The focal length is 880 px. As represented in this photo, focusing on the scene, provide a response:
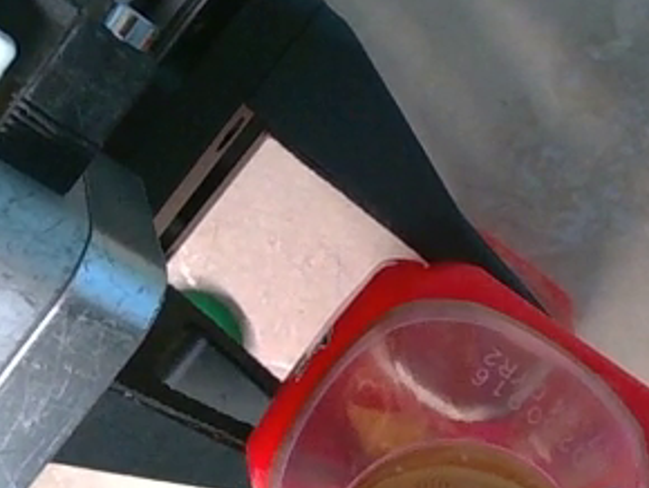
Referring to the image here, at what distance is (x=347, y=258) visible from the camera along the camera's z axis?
0.307 metres

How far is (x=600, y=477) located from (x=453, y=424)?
0.024m

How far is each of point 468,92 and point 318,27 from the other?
6.60 inches

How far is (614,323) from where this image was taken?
294mm

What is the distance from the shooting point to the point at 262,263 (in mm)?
312

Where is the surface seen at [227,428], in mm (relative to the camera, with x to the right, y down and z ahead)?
(-17, 33, 157)

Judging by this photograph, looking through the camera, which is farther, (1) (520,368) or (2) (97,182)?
(1) (520,368)

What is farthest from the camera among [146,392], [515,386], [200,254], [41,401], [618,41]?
[200,254]

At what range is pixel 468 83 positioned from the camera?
29.8cm

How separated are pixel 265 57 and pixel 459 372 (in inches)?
2.26

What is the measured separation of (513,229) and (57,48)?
0.232 metres

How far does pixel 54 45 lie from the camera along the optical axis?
0.085 metres

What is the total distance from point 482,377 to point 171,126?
0.062 metres

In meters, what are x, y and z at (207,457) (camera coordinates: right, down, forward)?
(-0.020, 0.037, 0.157)

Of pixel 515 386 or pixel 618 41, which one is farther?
pixel 618 41

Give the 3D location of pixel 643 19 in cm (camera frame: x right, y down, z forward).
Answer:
(10.8, -7.6, 28.7)

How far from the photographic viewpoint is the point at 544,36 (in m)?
0.293

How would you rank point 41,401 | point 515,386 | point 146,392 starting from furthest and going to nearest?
point 146,392
point 515,386
point 41,401

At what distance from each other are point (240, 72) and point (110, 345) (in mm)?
64

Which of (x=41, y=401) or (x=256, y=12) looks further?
(x=256, y=12)

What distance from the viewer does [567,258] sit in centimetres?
29.5

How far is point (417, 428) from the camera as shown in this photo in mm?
130

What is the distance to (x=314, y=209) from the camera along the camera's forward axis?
1.012 feet
